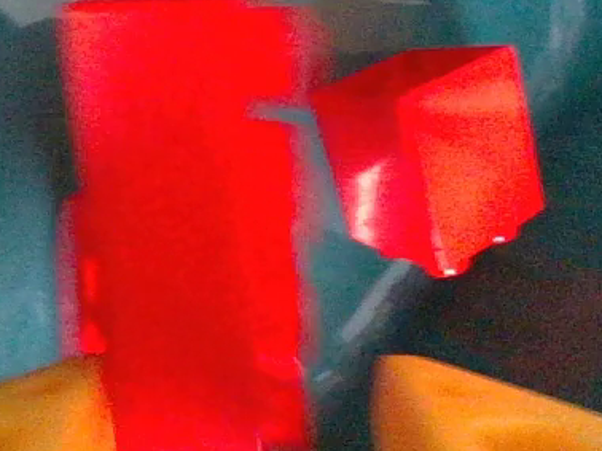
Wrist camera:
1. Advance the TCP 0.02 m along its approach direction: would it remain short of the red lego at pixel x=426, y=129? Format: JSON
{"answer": true}
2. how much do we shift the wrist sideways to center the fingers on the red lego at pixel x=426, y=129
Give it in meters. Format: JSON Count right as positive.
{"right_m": 0.035}
